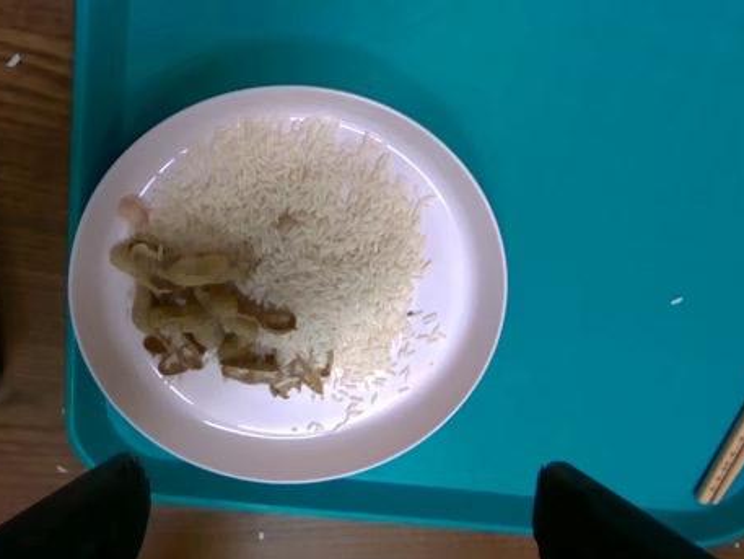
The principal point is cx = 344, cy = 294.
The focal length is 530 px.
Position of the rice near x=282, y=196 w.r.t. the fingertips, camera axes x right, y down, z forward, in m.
(-0.024, -0.074, 0.121)
